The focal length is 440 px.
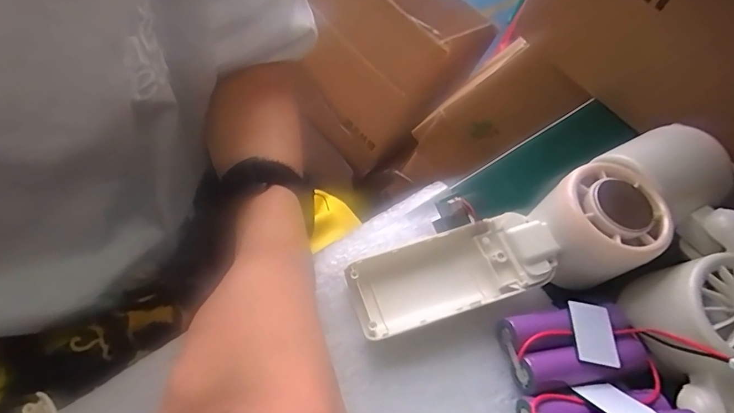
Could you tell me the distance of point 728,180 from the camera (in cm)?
26.1

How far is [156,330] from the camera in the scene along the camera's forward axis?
0.308 meters

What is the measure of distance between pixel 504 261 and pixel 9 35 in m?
0.258

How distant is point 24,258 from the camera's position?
0.260 metres

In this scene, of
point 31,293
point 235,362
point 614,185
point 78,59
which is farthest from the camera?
point 31,293

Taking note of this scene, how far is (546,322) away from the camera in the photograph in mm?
229

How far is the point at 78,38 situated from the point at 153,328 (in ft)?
0.668

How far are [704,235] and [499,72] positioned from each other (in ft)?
1.147

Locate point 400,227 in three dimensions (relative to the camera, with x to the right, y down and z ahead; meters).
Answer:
(0.020, 0.013, 0.271)

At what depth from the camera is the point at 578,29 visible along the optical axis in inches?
13.10

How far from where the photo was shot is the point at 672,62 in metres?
0.411

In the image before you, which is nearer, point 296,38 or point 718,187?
point 718,187

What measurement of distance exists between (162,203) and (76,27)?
14.7 centimetres

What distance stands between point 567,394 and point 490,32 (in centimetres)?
74.1

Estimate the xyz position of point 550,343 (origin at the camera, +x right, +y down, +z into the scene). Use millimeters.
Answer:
(88, 67, 224)

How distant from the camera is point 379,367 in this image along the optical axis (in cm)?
22.7

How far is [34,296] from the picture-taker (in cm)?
27.2

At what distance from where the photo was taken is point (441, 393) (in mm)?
222

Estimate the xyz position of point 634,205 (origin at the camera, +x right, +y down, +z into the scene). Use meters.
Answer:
(0.136, -0.001, 0.237)

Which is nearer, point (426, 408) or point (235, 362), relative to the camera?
point (235, 362)

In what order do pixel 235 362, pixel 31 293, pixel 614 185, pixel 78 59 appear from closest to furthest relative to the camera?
pixel 235 362, pixel 78 59, pixel 614 185, pixel 31 293

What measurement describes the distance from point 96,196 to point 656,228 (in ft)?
1.054

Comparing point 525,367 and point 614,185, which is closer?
point 525,367
